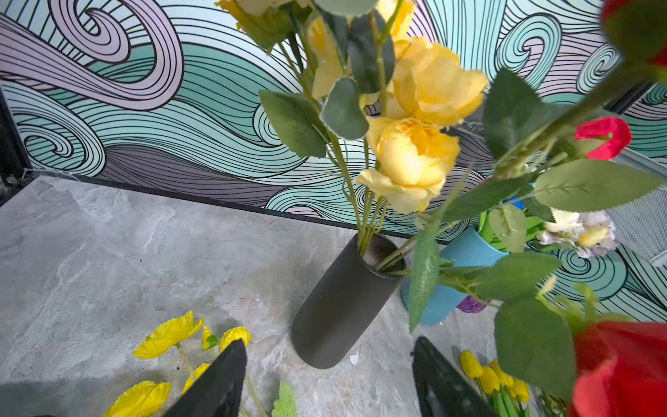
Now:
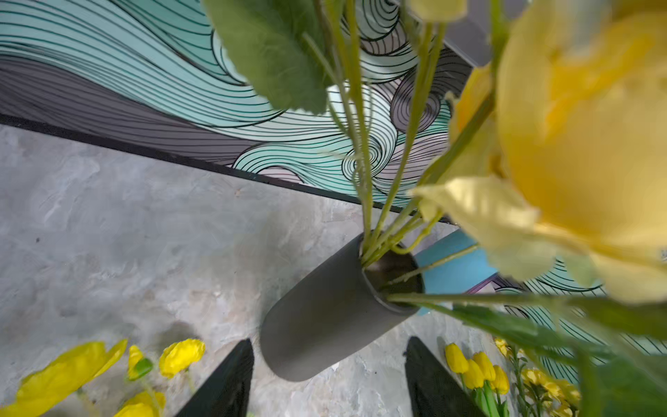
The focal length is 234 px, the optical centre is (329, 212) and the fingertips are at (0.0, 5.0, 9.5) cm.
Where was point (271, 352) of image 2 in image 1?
[300, 344]
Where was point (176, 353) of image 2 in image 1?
[232, 335]
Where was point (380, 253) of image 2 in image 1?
[366, 239]
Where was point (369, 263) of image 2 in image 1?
[361, 248]
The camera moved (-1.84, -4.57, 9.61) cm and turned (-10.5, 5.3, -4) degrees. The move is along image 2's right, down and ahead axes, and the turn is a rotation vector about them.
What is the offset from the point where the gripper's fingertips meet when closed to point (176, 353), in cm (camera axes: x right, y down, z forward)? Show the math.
Same point in image 1: (232, 335)
Lens distortion: small
Corrected for the turn = (232, 335) rotated by (10.5, -5.3, 4) degrees = (207, 281)
Disparity in y = 281 - 353 = -72 px
Pixels from centre = 281 - 212 = 69 px
Depth = (focal length * move down - pixels from centre * move ahead) / disparity = (234 * (-4.57) - 69 * 9.61) / (-72) = (-1069.38 - 663.09) / (-72) = -1732.47 / (-72) = 24.1 cm
Right of the camera: about -15.8 cm
Down from the camera: about 13.6 cm
Offset = (right, down, depth) - fingertips = (-15.8, 13.6, 24.1) - (0.0, 5.0, 9.5) = (-15.8, 8.6, 14.6) cm
Between the fingers? no
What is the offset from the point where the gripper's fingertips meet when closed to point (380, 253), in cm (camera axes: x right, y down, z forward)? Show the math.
Same point in image 1: (366, 239)
Lens distortion: small
Corrected for the turn = (366, 239) rotated by (10.5, -5.3, 4) degrees = (343, 198)
Disparity in y = 198 - 253 = -55 px
Pixels from centre = 198 - 212 = -14 px
Depth = (focal length * move down - pixels from centre * move ahead) / disparity = (234 * (-4.57) - (-14) * 9.61) / (-55) = (-1069.38 - (-134.54)) / (-55) = -934.84 / (-55) = 17.0 cm
Right of the camera: about 3.7 cm
Down from the camera: about 2.8 cm
Offset = (right, down, depth) - fingertips = (3.7, 2.8, 17.0) - (0.0, 5.0, 9.5) = (3.7, -2.2, 7.5) cm
Between the fingers? no
